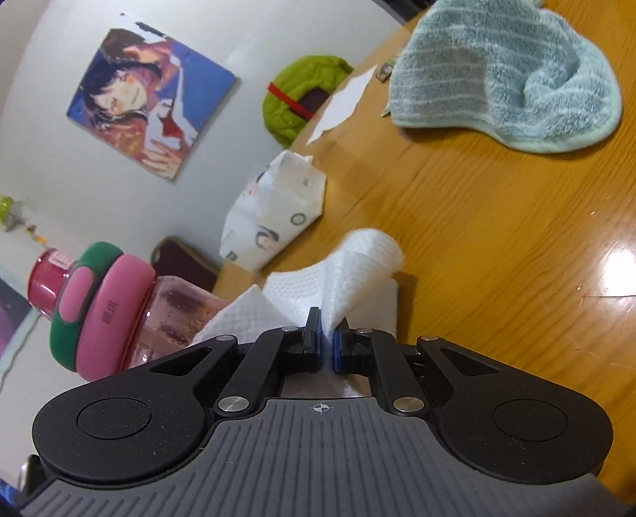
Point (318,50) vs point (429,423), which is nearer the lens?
point (429,423)
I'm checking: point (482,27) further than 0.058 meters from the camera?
Yes.
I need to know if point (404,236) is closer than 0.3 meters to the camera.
Yes.
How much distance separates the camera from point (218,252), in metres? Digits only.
1.783
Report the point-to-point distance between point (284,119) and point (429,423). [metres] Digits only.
1.458
